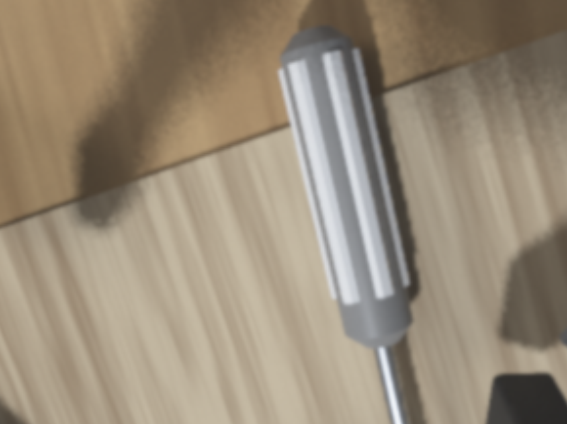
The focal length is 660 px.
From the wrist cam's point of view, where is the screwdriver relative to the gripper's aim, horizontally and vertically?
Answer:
The horizontal and vertical correction to target the screwdriver is 22mm to the right and 23mm up.
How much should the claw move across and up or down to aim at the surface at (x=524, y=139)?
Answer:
The in-plane displacement between the gripper axis and the surface at (x=524, y=139) amounts to 51mm to the right and 37mm up.
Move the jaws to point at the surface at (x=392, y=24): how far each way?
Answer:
To point right at the surface at (x=392, y=24), I need to shift 29mm to the right and 54mm up.
